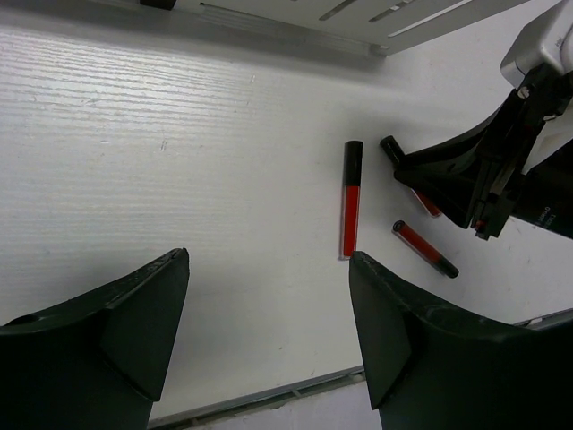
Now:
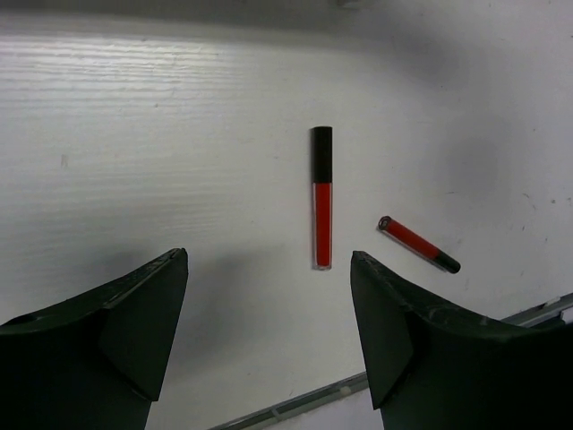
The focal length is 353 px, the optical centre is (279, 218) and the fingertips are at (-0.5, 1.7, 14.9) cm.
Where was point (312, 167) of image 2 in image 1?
[345, 173]
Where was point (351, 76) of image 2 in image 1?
[379, 105]
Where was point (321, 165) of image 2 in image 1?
[353, 171]
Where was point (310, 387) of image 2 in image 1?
[331, 369]
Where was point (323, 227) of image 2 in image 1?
[351, 222]
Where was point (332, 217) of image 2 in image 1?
[358, 215]
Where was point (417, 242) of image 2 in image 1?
[424, 246]
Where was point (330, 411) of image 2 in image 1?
[346, 393]
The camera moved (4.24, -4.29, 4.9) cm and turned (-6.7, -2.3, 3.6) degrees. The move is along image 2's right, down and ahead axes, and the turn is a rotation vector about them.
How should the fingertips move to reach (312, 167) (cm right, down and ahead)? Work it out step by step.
In image 1: (345, 173)
Lens distortion: small
Corrected for the turn = (345, 173) rotated by (6.7, 2.3, -3.6) degrees = (357, 125)
Shift in x = 357 - 312 = 45 px
Pixels from centre = 357 - 279 = 78 px
Depth = (focal length * move right - pixels from centre * move ahead) / shift = (353 * 4.24 - 78 * 4.9) / 45 = (1496.72 - 382.2) / 45 = 1114.52 / 45 = 24.8 cm
Right of the camera = (x - centre x) * depth / focal length = (312 - 279) * 24.8 / 353 = 2.3 cm
Down from the camera = (y - centre y) * depth / focal length = (167 - 218) * 24.8 / 353 = -3.6 cm
From the fingertips = (right, down, depth) - fingertips = (2.3, -3.6, 24.8) - (-0.5, 1.7, 14.9) = (2.8, -5.3, 9.9) cm
If I closed now, would that point be between the fingertips? no
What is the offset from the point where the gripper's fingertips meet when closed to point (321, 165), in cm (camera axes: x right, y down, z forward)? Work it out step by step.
In image 1: (353, 171)
Lens distortion: small
Corrected for the turn = (353, 171) rotated by (6.7, 2.3, -3.6) degrees = (365, 122)
Shift in x = 365 - 321 = 44 px
Pixels from centre = 365 - 279 = 86 px
Depth = (focal length * move right - pixels from centre * move ahead) / shift = (353 * 4.24 - 86 * 4.9) / 44 = (1496.72 - 421.4) / 44 = 1075.32 / 44 = 24.4 cm
Right of the camera = (x - centre x) * depth / focal length = (321 - 279) * 24.4 / 353 = 2.9 cm
Down from the camera = (y - centre y) * depth / focal length = (165 - 218) * 24.4 / 353 = -3.7 cm
From the fingertips = (right, down, depth) - fingertips = (2.9, -3.7, 24.4) - (-0.5, 1.7, 14.9) = (3.4, -5.4, 9.5) cm
If I closed now, would that point be between the fingertips? no
